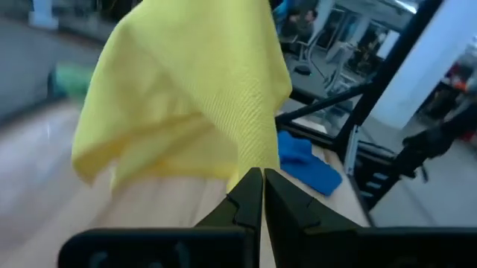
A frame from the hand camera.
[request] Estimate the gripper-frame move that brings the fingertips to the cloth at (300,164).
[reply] Right by 0.116 m, down by 0.175 m, forward by 0.368 m.
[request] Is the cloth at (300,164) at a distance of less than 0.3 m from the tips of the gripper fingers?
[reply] No.
